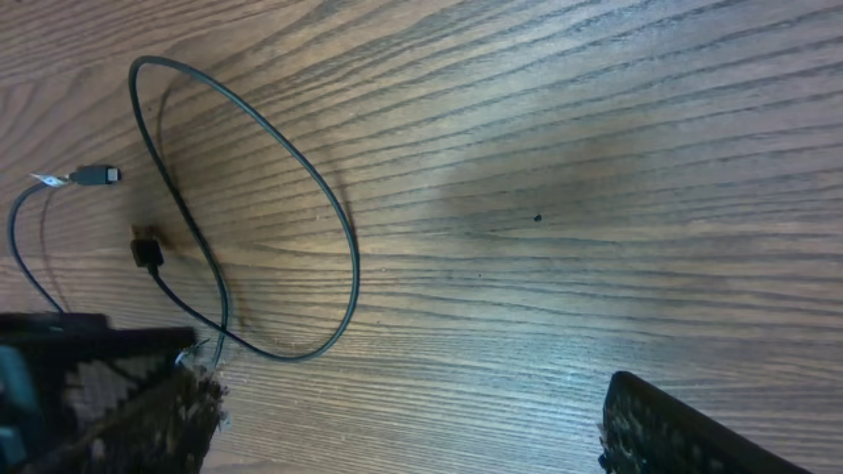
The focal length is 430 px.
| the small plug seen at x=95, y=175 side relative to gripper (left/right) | Left |
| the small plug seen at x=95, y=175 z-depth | 28 centimetres |
